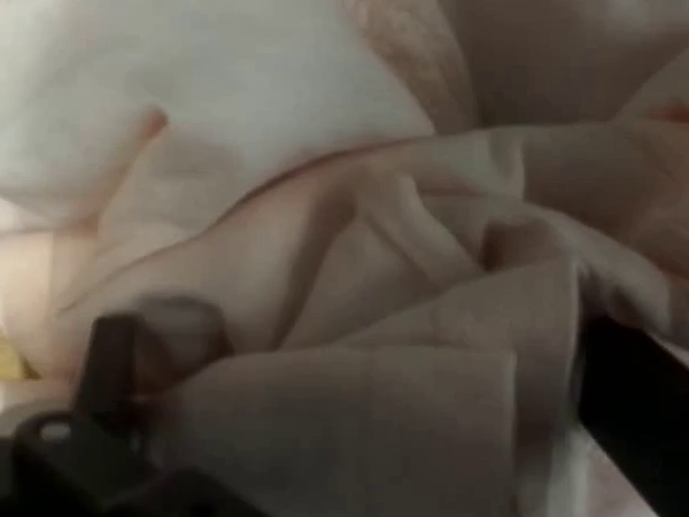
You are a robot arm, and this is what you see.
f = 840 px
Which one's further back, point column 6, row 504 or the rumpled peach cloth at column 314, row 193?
The rumpled peach cloth at column 314, row 193.
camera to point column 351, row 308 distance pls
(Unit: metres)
0.146 m.
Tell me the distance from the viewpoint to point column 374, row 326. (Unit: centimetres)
14.2 cm.
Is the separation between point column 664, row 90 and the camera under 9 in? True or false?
True.
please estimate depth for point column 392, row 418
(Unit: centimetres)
13.4 cm.
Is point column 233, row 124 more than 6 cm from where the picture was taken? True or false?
True.
